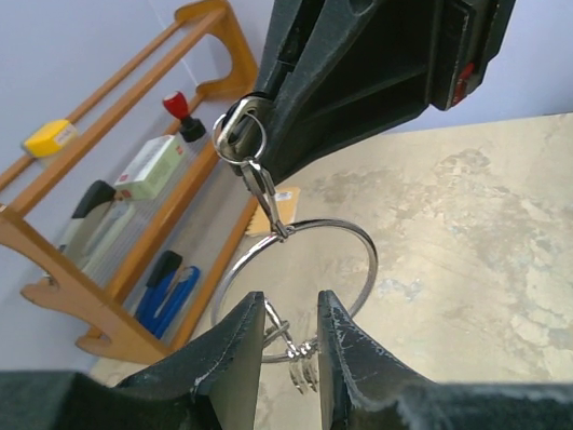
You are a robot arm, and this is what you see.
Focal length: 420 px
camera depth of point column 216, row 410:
71mm
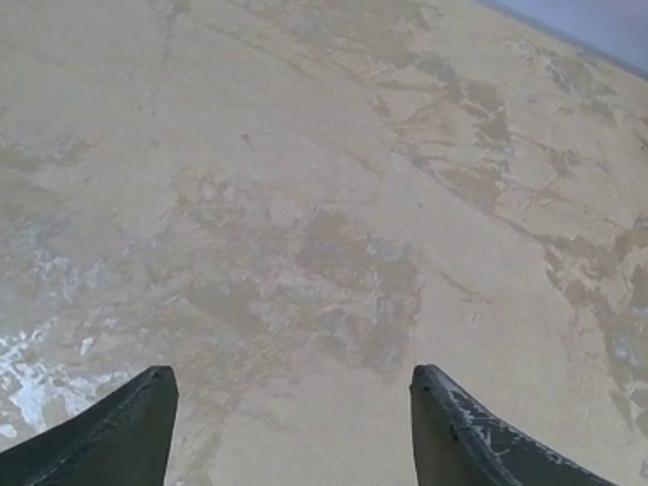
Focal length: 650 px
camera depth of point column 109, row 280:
299mm
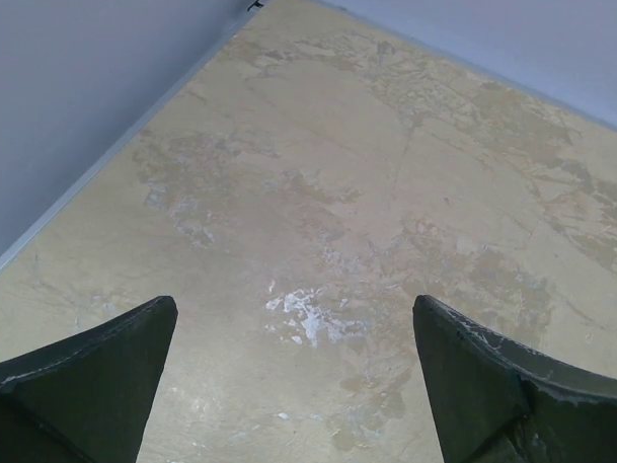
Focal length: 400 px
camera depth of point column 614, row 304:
326mm
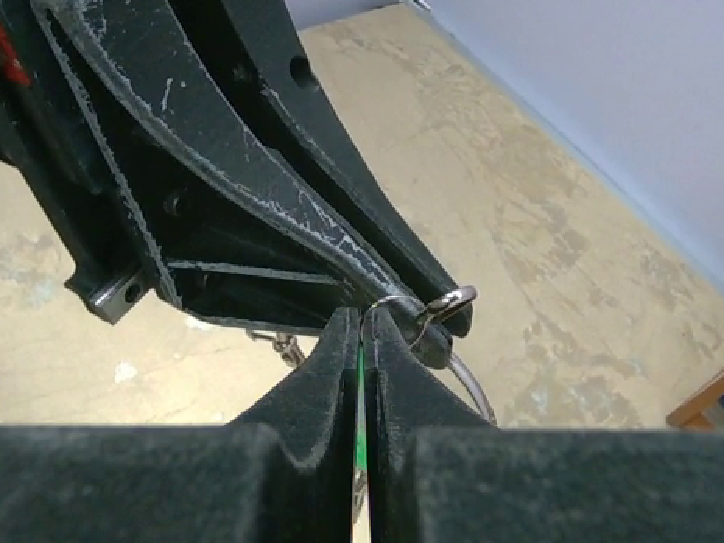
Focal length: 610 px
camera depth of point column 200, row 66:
130mm
